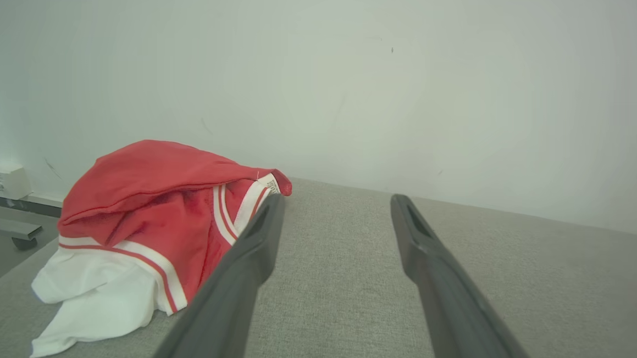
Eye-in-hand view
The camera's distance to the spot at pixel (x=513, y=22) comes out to 50.8 cm.
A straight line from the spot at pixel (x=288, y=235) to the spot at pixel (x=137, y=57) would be 57.3 cm long.
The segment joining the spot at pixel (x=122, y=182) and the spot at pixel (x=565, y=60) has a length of 79.0 cm.
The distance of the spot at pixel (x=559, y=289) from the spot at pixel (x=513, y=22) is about 50.9 cm.
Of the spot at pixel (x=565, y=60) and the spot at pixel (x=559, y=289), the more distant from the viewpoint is the spot at pixel (x=565, y=60).
